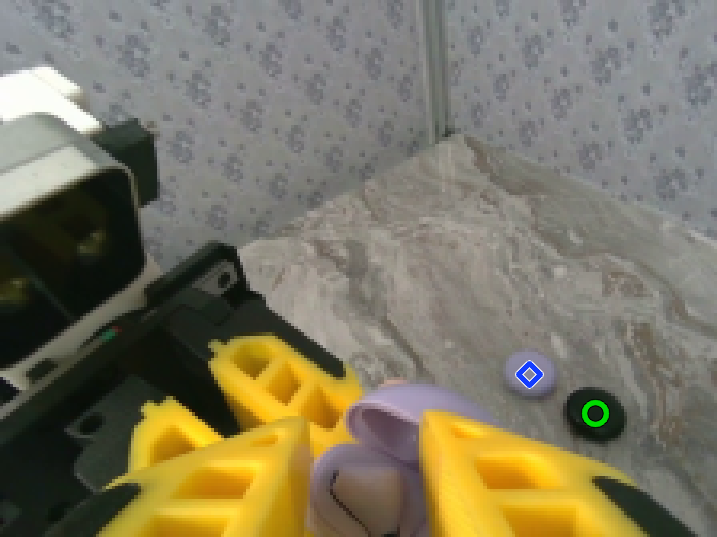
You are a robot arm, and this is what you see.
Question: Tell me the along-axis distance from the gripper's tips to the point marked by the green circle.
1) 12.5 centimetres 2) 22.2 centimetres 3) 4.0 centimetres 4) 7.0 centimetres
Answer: 2)

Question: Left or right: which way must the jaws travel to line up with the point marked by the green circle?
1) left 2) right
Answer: 2)

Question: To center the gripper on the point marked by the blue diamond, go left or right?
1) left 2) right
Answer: 2)

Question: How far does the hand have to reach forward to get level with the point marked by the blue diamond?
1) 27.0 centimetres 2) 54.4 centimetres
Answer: 1)

